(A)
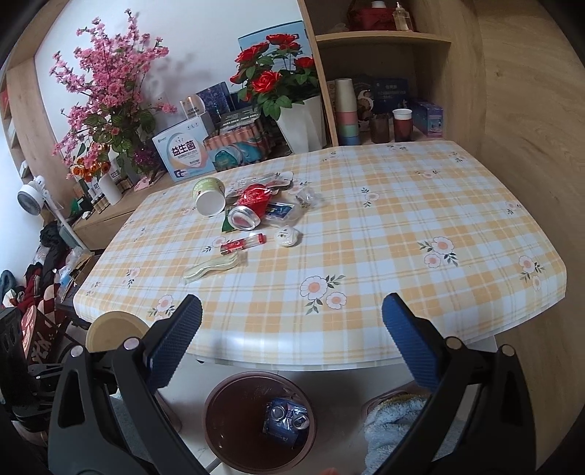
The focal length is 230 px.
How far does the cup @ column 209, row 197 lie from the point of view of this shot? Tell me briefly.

I'd estimate 49 cm.

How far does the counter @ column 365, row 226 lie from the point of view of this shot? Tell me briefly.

37 cm from the camera.

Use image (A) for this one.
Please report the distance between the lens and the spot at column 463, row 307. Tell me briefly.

22 cm, roughly.

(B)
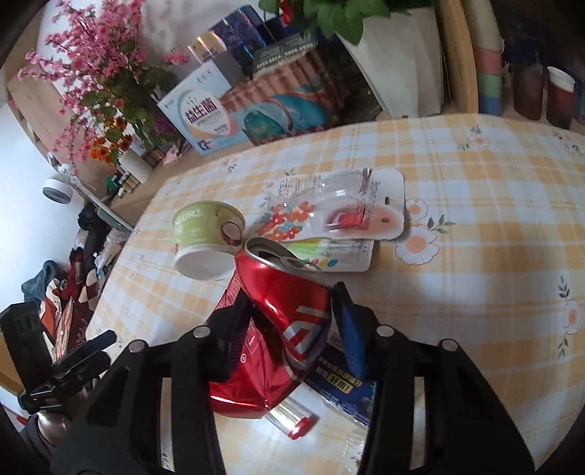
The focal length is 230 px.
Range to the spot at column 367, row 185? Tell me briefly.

I'd estimate 23 cm.

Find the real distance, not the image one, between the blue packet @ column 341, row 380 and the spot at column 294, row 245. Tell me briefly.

Approximately 13 cm.

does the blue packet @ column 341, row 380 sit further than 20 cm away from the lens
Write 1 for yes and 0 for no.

0

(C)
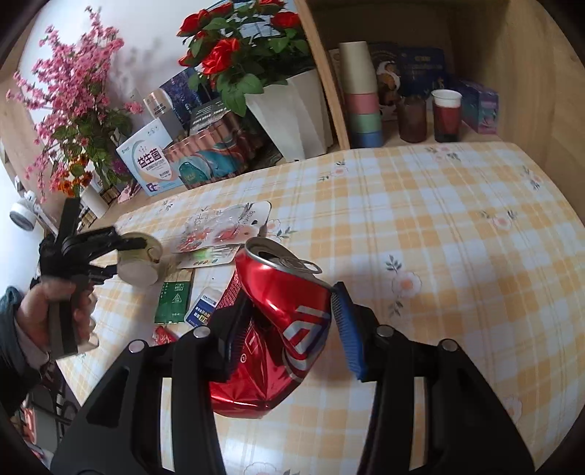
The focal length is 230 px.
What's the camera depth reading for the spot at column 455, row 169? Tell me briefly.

About 28 cm.

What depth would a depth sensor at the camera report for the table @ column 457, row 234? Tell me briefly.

Roughly 21 cm from the viewpoint.

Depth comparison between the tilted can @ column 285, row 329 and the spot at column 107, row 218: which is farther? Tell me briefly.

Farther: the spot at column 107, row 218

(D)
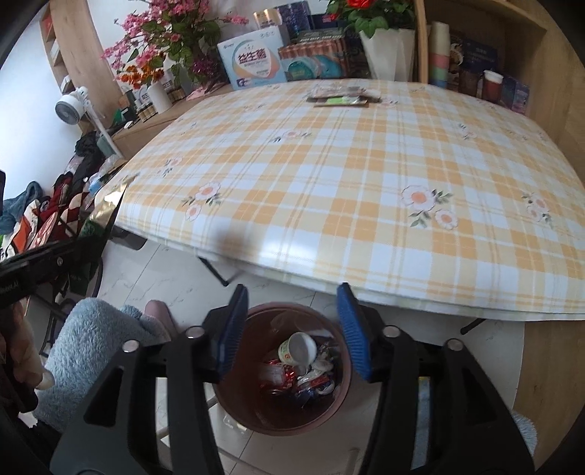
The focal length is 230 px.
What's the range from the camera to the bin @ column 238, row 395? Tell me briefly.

38 cm, roughly.

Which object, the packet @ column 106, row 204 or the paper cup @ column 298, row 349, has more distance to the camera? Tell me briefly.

I think the paper cup.

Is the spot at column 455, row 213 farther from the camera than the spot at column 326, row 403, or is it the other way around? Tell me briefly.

I think the spot at column 326, row 403.

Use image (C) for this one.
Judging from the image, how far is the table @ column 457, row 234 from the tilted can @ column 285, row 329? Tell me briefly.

Somewhere around 23 cm.

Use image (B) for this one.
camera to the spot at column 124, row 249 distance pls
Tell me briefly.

Roughly 49 cm.

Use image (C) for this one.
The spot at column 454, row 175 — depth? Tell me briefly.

About 28 cm.

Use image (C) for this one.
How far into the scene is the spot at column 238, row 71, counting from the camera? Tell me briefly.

About 31 cm.

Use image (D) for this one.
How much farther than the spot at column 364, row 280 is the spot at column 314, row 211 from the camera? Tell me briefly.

4 cm.

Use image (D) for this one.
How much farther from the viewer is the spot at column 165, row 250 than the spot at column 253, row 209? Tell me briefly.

By about 71 cm.

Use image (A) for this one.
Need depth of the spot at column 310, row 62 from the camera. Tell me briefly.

Around 52 cm.

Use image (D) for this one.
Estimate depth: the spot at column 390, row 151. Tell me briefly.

27 cm, roughly.

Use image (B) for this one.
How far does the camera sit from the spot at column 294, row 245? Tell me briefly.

It's about 22 cm away.

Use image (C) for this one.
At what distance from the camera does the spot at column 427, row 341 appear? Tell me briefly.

15 cm.

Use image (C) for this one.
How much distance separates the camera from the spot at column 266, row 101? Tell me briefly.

It's 37 cm away.

